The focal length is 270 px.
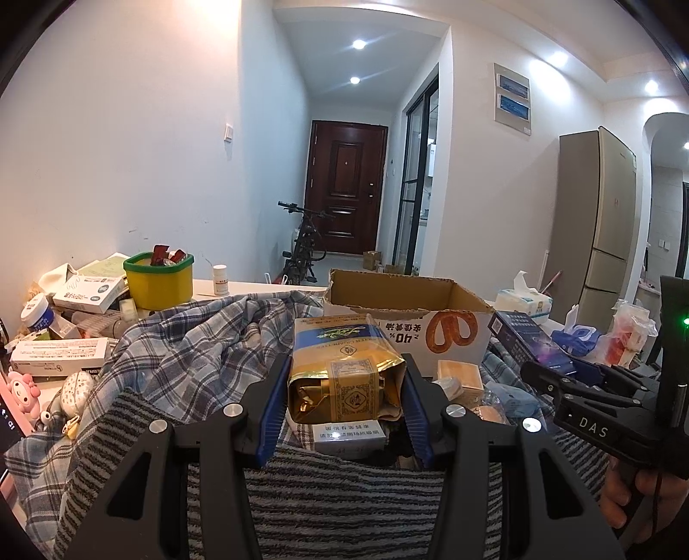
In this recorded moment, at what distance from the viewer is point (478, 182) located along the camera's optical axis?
1.415 metres

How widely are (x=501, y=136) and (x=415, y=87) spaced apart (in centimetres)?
138.3

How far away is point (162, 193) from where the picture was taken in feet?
2.394

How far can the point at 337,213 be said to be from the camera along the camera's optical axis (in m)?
4.065

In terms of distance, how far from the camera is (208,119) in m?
0.889

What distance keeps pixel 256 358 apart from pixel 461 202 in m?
1.564

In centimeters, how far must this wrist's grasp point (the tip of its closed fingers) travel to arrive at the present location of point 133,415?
16.4

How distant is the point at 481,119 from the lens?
1.265 metres

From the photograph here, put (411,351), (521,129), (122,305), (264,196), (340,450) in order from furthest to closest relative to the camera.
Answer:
(264,196) > (521,129) > (122,305) > (411,351) > (340,450)

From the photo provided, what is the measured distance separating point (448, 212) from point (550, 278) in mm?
963

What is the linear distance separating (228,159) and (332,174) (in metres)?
2.911

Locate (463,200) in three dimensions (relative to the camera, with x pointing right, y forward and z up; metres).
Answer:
(0.737, 1.461, 0.559)

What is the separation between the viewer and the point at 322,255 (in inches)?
156.74

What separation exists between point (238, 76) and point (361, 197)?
3.107 meters

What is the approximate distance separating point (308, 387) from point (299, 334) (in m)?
0.039

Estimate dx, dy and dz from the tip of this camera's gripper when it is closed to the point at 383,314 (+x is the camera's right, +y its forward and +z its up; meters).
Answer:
(0.043, 0.155, 0.009)

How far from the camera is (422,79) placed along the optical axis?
183.2cm

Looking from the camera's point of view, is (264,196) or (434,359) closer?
(434,359)

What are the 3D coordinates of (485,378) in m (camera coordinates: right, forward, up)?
(0.189, 0.306, -0.118)

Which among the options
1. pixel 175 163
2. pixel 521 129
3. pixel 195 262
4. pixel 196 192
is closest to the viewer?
pixel 175 163

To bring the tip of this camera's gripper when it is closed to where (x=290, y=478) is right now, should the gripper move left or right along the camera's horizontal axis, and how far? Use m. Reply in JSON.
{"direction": "left", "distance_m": 0.033}

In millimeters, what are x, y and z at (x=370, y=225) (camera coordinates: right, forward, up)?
(410, 4120, 1042)

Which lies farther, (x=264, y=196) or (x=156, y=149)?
(x=264, y=196)

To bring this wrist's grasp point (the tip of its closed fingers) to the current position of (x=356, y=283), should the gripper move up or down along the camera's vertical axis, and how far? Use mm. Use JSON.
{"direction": "up", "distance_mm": 46}

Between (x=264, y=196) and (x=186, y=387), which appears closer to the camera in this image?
(x=186, y=387)

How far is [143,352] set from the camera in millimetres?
229

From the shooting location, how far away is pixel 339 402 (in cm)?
9.5
